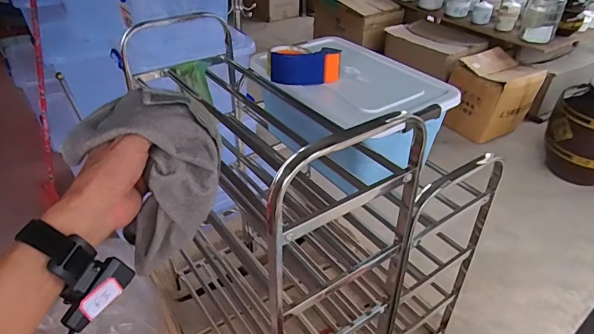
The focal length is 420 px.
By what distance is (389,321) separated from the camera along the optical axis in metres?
0.844

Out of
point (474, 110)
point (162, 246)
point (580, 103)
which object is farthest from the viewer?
point (474, 110)

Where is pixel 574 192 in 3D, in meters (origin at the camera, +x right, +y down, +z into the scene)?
(1.374, 0.124, 2.107)

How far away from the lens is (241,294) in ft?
3.719

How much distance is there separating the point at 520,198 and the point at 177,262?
1591mm

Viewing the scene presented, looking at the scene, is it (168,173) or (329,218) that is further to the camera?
(329,218)

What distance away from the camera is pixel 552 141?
2.192 meters

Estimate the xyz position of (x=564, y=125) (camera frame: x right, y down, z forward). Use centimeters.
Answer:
(133.9, -20.6, 211.9)

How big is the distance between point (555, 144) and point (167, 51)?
1.942 meters

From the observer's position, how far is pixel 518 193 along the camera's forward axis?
202.9 centimetres

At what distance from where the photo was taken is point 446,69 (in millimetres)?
2524

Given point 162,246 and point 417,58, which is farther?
point 417,58

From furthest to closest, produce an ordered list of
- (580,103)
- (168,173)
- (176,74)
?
(580,103) > (176,74) > (168,173)

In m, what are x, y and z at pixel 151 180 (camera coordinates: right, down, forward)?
(-0.147, 0.014, 0.419)

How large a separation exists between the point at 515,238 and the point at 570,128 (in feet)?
2.288

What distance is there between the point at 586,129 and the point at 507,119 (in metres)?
0.493

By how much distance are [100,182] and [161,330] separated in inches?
43.28

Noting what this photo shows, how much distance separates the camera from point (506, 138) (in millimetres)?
2654

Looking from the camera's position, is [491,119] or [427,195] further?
[491,119]

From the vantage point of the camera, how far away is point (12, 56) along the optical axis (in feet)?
7.259

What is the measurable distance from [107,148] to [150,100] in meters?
0.065

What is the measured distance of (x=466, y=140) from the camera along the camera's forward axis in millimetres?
2595

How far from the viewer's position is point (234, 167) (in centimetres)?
116.3
